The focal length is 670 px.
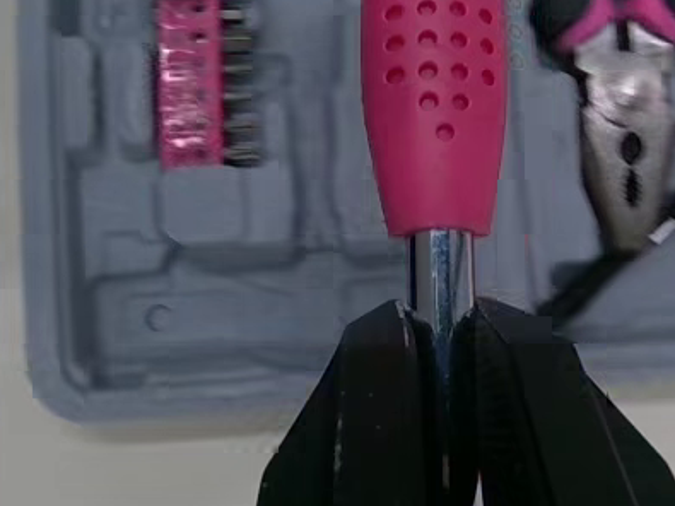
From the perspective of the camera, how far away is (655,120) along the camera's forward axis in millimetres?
172

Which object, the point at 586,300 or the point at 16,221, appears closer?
the point at 586,300

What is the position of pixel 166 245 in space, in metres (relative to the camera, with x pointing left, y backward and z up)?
(0.044, -0.177, 0.002)

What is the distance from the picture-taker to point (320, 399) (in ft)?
0.243

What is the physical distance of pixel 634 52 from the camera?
0.174 meters

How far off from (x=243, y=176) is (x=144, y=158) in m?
0.027

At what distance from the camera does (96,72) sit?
17.7 centimetres

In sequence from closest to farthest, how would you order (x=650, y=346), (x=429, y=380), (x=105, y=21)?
(x=429, y=380) < (x=650, y=346) < (x=105, y=21)

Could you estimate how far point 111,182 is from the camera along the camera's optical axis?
17.7cm

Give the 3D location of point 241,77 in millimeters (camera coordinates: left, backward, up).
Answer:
(25, -179, 46)

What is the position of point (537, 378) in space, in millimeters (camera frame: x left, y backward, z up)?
(-21, -69, -13)

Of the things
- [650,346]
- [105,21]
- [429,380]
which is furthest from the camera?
[105,21]

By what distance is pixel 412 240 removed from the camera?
9.7 centimetres

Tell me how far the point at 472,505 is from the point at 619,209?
0.364 feet

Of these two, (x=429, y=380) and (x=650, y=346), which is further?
(x=650, y=346)

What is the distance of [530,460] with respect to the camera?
61 mm

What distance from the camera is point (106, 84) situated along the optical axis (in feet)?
0.579

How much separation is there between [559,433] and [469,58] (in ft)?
0.193

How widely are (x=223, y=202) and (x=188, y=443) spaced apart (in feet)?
0.220

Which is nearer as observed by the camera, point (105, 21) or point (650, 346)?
point (650, 346)

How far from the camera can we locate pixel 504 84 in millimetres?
102

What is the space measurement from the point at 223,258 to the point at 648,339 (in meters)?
0.113

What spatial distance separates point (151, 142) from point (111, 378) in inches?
2.36
